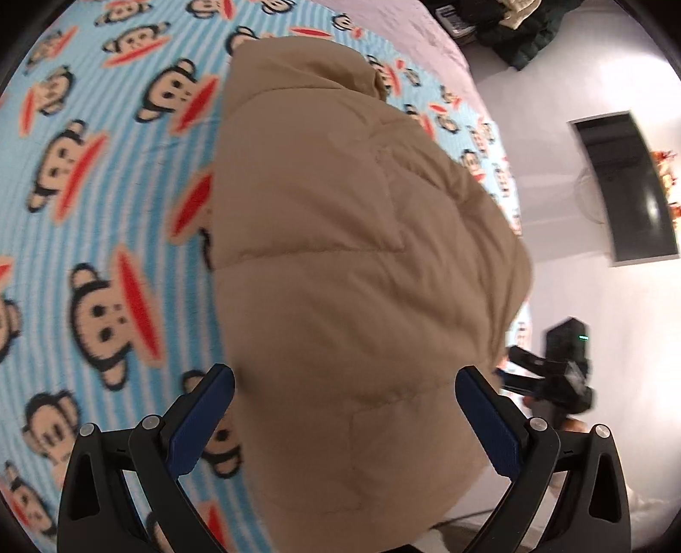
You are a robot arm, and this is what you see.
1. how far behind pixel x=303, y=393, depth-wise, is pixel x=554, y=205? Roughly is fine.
Around 0.84 m
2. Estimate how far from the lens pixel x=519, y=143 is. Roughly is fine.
Around 1.07 m
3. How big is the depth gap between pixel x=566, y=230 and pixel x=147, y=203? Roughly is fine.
Around 0.76 m
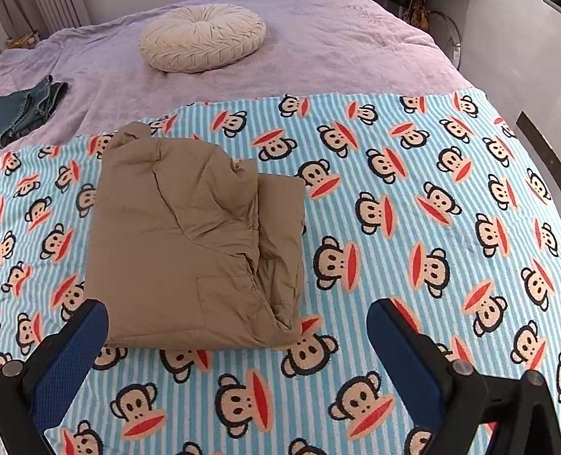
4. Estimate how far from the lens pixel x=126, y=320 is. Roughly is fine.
Around 0.31 m
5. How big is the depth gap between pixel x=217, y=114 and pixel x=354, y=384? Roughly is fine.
Around 0.27 m
